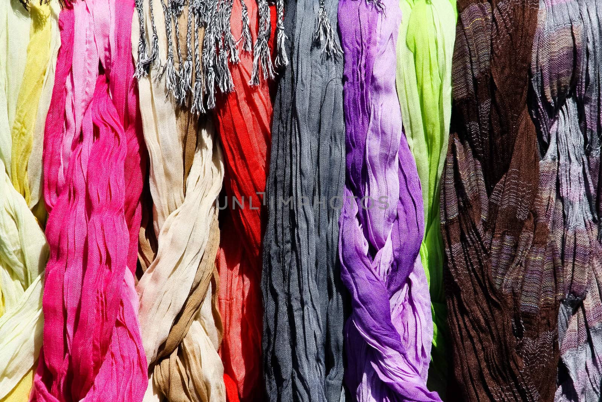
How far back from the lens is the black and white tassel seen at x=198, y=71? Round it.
Around 71 cm.
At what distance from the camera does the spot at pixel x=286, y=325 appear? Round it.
Around 69 cm.
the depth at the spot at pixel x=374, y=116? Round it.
Around 71 cm.
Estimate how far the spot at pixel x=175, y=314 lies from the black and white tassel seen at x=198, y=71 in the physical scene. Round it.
Around 24 cm.
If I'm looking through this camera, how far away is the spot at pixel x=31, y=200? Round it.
Around 71 cm.
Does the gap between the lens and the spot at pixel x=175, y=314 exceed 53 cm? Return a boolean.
True
